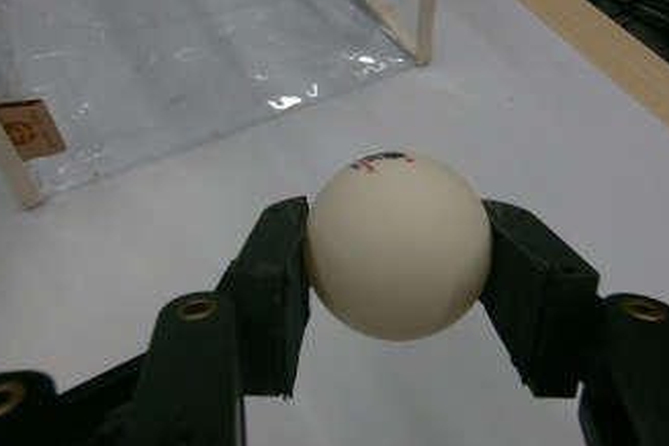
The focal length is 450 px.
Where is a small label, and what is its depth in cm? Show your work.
Location: (25, 119)
Edges: (9, 138), (51, 115)
Size in pixels = sqrt((51 - 9)^2 + (138 - 115)^2) = 48 px
Physical size ≈ 1.9 cm
Distance from the camera = focal length * physical size / size in pixels = 450 * 1.9 / 48 = 17.8 cm
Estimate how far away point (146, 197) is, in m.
0.223
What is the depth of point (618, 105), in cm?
30.3
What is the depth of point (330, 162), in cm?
24.8
